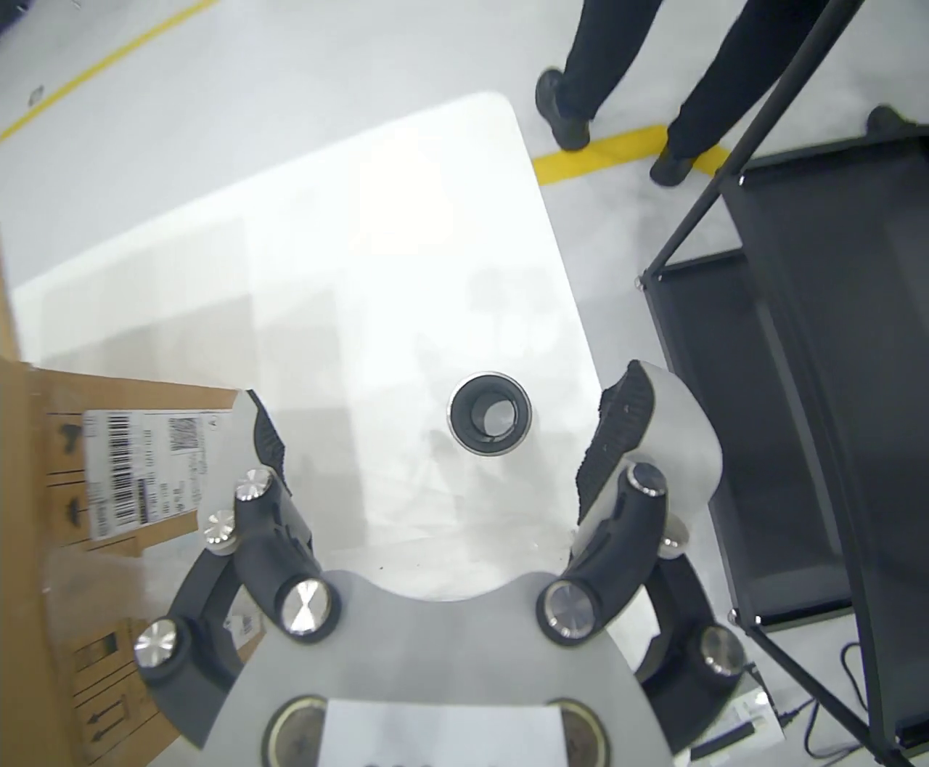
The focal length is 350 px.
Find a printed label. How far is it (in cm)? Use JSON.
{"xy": [146, 464], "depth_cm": 22.7}
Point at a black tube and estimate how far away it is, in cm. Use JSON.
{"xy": [785, 91], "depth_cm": 32.2}
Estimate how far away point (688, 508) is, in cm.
7.7
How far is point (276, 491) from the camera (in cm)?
8.0
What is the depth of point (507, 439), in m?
0.207
